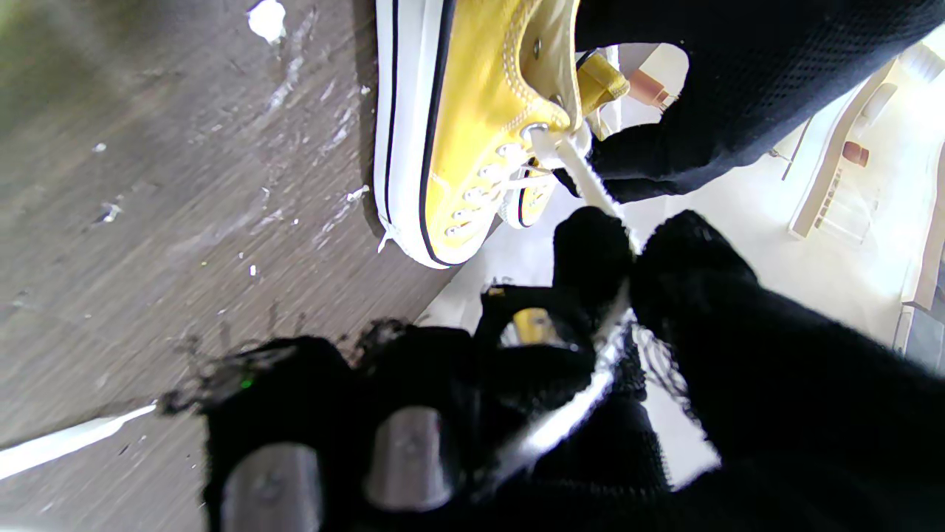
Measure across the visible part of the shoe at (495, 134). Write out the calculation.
True size ≈ 9.1 cm
Endpoints: (376, 134), (576, 134)
Size in the image = 576 - 376 = 200 px
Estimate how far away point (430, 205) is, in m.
0.212
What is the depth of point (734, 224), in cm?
59.9
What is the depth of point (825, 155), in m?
0.651
